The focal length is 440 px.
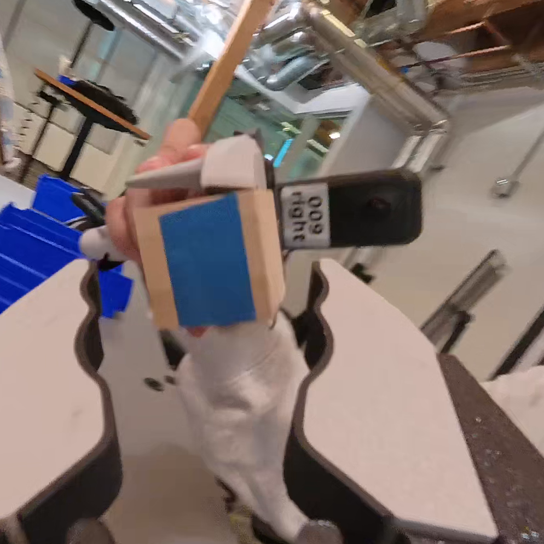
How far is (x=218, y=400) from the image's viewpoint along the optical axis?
0.337 metres

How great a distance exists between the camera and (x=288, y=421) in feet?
1.110

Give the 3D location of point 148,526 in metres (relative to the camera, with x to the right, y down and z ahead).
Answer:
(-0.120, 0.242, 0.387)

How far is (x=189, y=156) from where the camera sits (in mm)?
224

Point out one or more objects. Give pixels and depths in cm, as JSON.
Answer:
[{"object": "wooden cube", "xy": [207, 261], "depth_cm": 13.1}]

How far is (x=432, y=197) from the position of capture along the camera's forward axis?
13.168 ft

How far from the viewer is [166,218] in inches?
5.11

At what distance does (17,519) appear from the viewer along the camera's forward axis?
5.4cm

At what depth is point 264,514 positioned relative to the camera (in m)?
0.379

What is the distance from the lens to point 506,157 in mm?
3623
